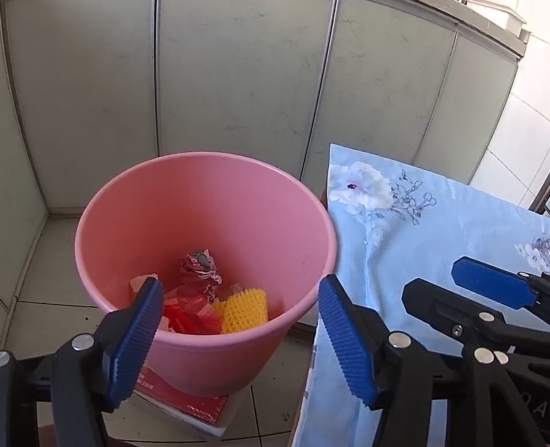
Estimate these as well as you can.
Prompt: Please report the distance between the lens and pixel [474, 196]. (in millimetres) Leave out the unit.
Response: 365

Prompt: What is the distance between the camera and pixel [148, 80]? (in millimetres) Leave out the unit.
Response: 599

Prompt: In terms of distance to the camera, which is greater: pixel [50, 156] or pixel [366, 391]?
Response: pixel [50, 156]

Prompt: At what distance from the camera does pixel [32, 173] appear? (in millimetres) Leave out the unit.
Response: 660

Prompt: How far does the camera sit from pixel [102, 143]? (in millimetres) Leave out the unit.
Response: 674

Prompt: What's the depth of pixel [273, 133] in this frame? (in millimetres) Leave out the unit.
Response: 773

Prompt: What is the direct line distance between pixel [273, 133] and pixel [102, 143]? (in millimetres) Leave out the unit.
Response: 446

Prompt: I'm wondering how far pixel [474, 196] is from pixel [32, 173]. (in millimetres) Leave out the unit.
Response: 1009

